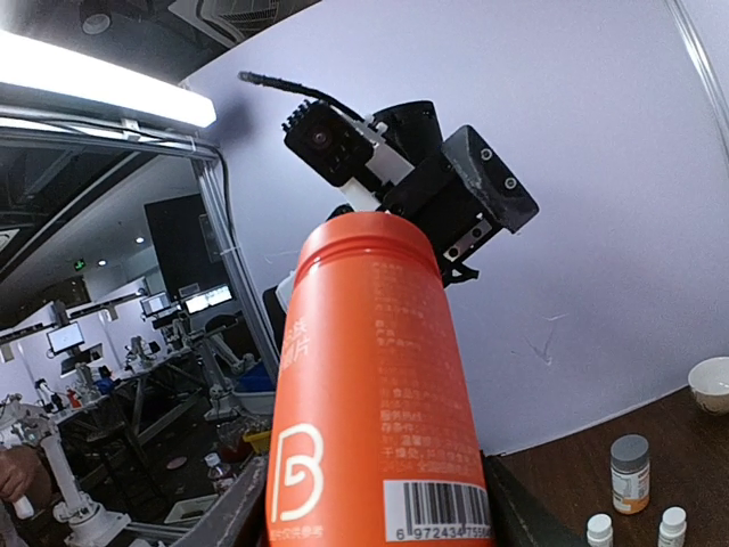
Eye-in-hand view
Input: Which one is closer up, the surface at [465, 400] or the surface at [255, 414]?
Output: the surface at [465, 400]
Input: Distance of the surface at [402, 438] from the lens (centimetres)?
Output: about 6.8 centimeters
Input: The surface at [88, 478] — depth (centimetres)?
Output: about 231.3 centimeters
